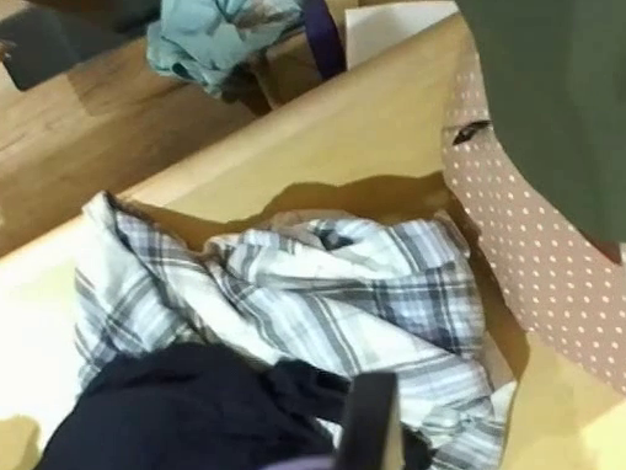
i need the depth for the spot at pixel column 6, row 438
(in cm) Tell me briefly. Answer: The camera is 81.7 centimeters from the spot at pixel column 6, row 438.
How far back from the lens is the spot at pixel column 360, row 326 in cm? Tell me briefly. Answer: Approximately 69.9 centimeters.
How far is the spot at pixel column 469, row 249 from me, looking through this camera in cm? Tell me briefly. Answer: I'd say 76.7 centimeters.
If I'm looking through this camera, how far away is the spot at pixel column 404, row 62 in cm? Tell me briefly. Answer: It's roughly 76.3 centimeters from the lens.
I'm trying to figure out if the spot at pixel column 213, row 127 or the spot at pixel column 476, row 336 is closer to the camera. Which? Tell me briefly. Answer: That would be the spot at pixel column 476, row 336.
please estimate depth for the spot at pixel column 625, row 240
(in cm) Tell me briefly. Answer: Estimated at 31.0 centimeters.
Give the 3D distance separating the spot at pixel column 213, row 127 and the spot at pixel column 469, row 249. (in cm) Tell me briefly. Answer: approx 54.1 centimeters
